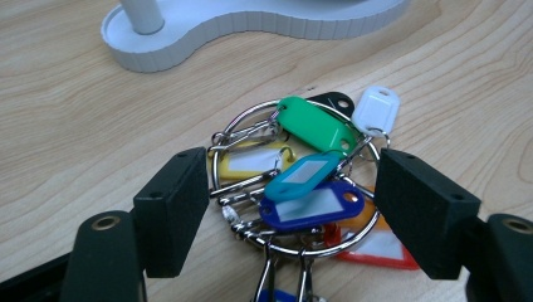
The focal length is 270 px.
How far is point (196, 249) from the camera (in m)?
0.126
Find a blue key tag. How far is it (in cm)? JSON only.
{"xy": [294, 183], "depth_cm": 11.8}
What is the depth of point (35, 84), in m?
0.169
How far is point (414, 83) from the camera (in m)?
0.175
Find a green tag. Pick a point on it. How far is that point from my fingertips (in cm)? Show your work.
Where the fingertips would meet: at (289, 169), depth ≈ 11.4 cm
Green tag: at (317, 128), depth ≈ 14.6 cm
Forward = object depth - fingertip depth = 14.6 - 11.4 = 3.2 cm
Right of the fingertips ≈ 1.8 cm
Down from the fingertips ≈ -1.9 cm
Distance = √(forward² + right² + down²) = √(3.2² + 1.8² + (-1.9)²) = 4.1 cm
